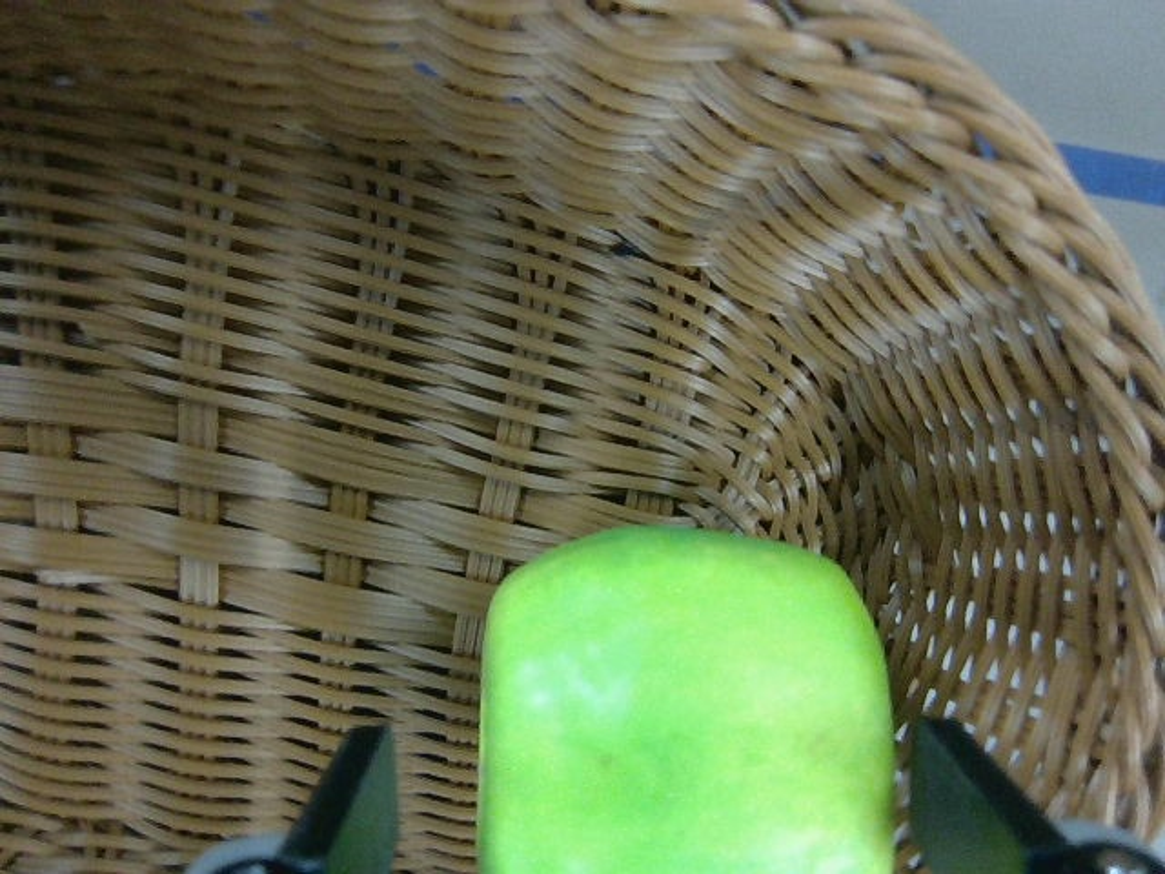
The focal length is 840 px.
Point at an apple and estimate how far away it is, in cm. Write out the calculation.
Location: (685, 691)
Edges: (483, 700), (889, 700)
Size in the image = 889 - 483 = 406 px
Physical size ≈ 6.8 cm
Distance from the camera = focal length * physical size / size in the image = 840 * 6.8 / 406 = 14.1 cm
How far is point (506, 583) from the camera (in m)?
0.156
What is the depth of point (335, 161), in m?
0.171
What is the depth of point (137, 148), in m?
0.166
